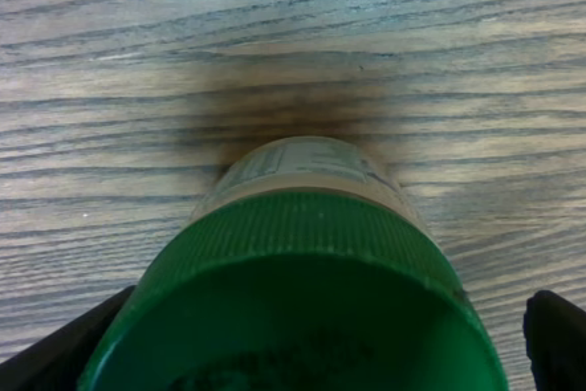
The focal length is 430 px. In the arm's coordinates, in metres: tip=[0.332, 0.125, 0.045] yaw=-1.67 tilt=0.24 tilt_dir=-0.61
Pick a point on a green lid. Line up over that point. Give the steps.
Green lid: pixel (298, 298)
Where the gripper would land: (334, 222)
Gap right in the picture ~ -0.011 m
Gap up in the picture ~ 0.022 m (measured parallel to the ground, though from here the point appears below the landing spot)
Picture right, in the arm's axes = (cos(yaw), sin(yaw)) = (cos(-1.67), sin(-1.67)) = (-0.099, -0.995)
Picture up, in the arm's axes = (-sin(yaw), cos(yaw)) = (0.995, -0.099)
Move = gap right * picture right + gap up * picture up = -0.011 * (-0.099, -0.995) + 0.022 * (0.995, -0.099) = (0.023, 0.009) m
Goal = tip + move = (0.332, 0.125) + (0.023, 0.009) = (0.355, 0.134) m
Length of the move = sqrt(0.023**2 + 0.009**2) = 0.025 m
Already lined up (within 0.02 m)? 0.025 >= 0.02, so no
